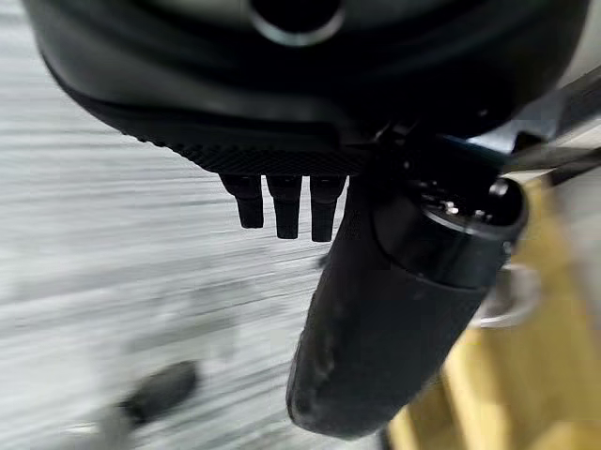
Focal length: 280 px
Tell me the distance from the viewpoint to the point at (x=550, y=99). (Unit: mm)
69 mm.
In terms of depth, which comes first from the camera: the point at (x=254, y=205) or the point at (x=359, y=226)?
The point at (x=359, y=226).
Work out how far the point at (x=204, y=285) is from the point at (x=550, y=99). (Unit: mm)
549 mm.
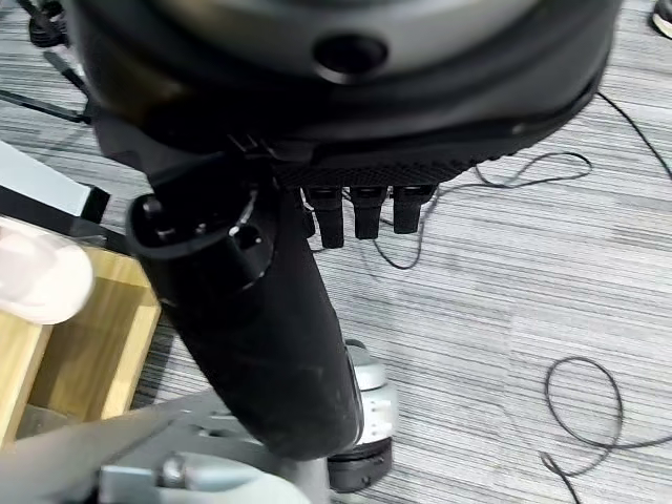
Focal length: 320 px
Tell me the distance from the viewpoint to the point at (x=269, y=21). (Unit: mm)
40 mm.
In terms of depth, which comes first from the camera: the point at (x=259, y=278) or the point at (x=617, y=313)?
The point at (x=259, y=278).
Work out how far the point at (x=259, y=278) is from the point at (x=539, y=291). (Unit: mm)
612 mm.
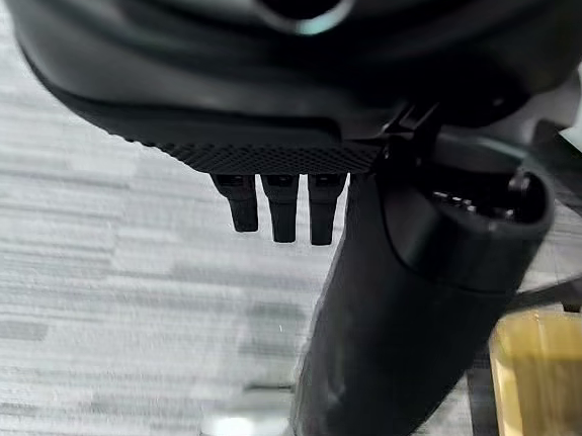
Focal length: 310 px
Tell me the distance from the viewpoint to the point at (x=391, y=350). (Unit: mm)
72 mm.
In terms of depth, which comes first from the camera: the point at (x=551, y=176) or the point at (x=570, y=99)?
The point at (x=570, y=99).
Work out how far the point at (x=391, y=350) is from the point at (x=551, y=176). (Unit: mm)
839 mm.
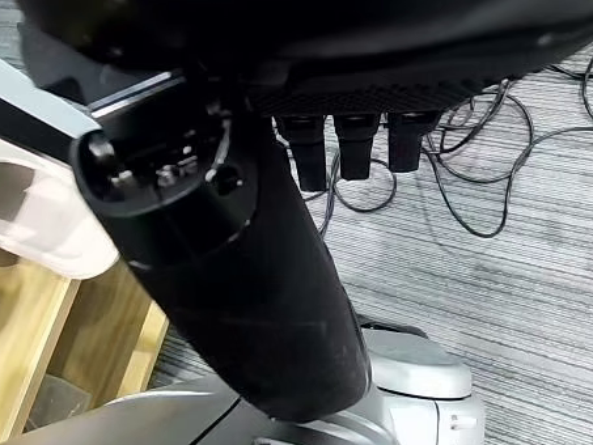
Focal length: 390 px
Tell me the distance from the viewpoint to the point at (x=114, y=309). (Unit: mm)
572 mm.
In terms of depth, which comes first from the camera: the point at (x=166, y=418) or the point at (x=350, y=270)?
The point at (x=166, y=418).
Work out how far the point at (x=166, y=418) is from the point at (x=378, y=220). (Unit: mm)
507 mm.
